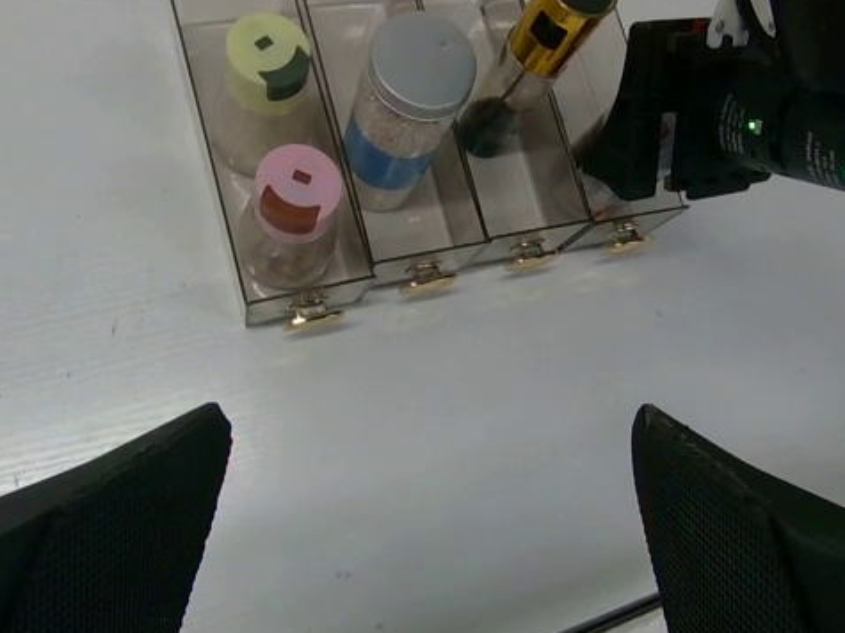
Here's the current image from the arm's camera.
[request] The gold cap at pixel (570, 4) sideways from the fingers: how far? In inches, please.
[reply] Right 2.6 inches.
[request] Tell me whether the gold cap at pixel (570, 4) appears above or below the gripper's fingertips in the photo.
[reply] Above.
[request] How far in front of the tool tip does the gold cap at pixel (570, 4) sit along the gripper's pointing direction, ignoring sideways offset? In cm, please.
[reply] Roughly 29.6 centimeters.
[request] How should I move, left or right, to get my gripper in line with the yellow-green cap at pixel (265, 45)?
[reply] Left.
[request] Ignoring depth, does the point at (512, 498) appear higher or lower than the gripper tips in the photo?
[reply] Lower.
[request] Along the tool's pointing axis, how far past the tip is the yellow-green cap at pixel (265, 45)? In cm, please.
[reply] Roughly 28.9 centimeters.
